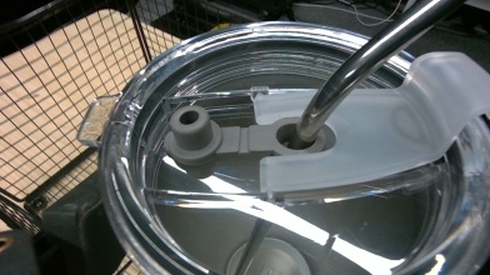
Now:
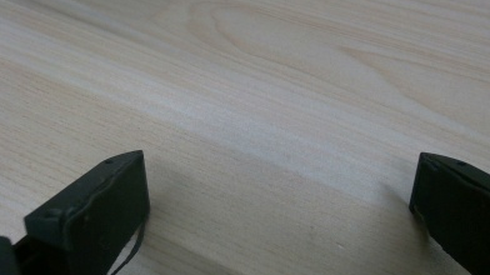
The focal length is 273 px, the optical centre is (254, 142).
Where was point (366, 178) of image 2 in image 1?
out of view
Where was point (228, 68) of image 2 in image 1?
out of view
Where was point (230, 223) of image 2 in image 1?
out of view
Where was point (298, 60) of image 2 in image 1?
out of view
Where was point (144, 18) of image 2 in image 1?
out of view
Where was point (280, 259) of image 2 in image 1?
out of view
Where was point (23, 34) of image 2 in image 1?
out of view
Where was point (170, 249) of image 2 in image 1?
out of view
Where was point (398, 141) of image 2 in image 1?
out of view
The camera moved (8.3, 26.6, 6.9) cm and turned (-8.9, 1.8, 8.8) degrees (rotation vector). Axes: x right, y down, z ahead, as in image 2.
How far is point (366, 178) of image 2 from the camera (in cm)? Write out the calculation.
In image 1: out of view, so can't triangulate
Estimated depth ≈ 10.3 cm
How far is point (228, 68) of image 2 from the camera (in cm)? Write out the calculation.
In image 1: out of view, so can't triangulate
Estimated depth ≈ 12.8 cm
